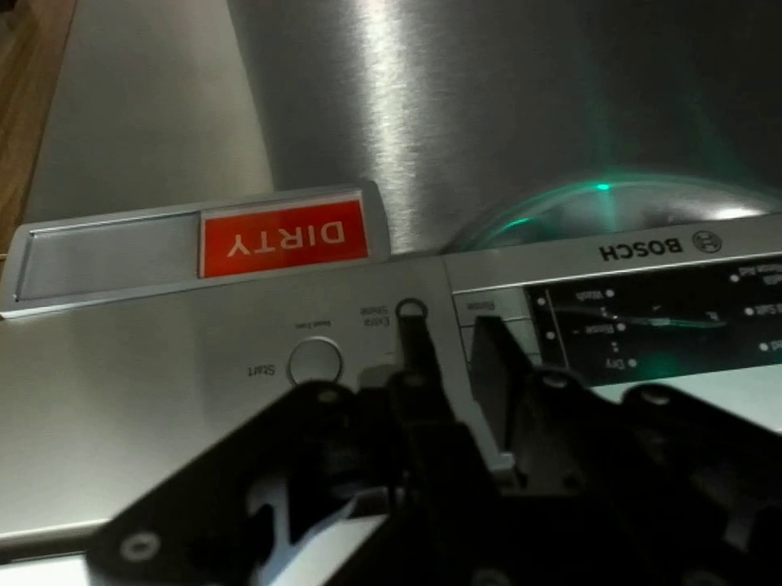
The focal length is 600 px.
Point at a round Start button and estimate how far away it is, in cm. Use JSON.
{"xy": [314, 360], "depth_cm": 23.8}
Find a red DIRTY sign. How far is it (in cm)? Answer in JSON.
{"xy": [284, 239], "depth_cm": 27.7}
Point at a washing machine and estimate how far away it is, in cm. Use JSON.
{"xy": [338, 98], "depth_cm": 33.7}
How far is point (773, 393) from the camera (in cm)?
22.5
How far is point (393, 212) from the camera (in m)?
0.286
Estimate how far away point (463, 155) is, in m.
0.305
